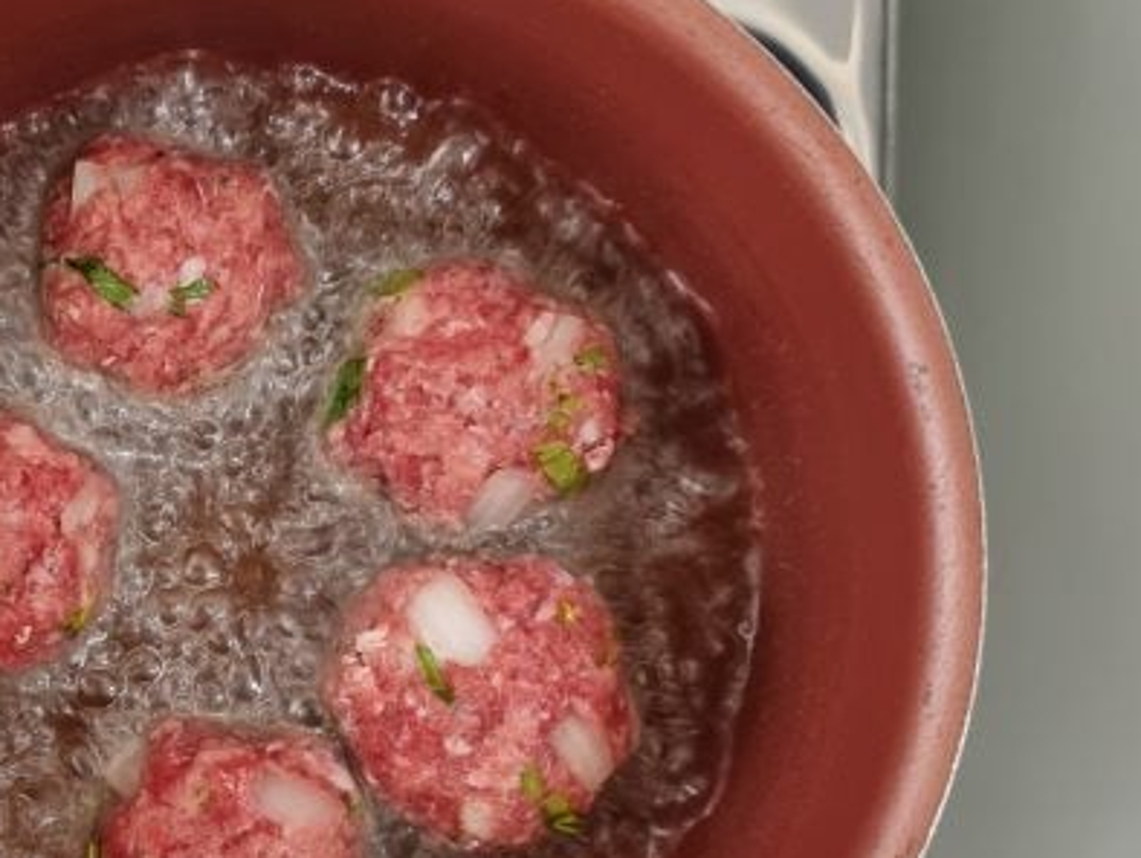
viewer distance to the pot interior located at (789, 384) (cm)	37
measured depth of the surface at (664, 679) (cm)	40
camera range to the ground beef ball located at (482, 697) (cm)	38
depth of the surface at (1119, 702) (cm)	40
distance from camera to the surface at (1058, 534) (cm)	42
